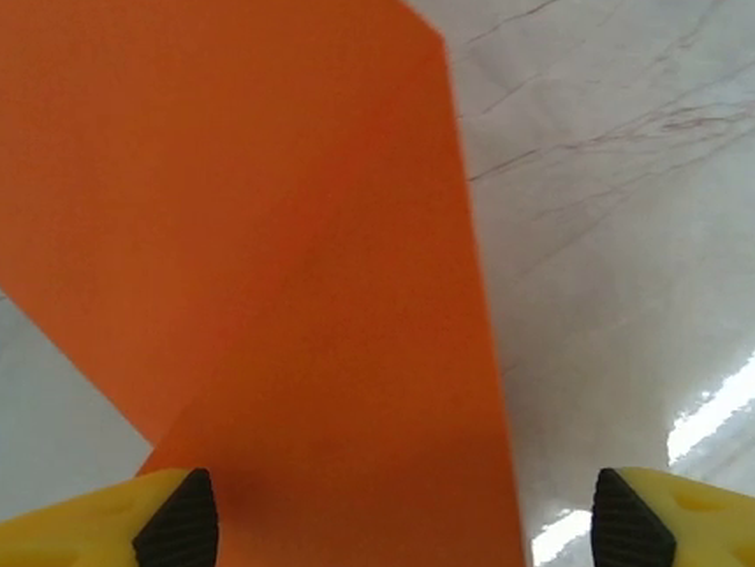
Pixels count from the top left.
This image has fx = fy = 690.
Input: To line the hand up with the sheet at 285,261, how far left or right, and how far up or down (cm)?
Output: Left 2.1 centimeters, then up 1.3 centimeters.
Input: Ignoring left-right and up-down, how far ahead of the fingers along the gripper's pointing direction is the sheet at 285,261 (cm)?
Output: 4.6 centimeters.
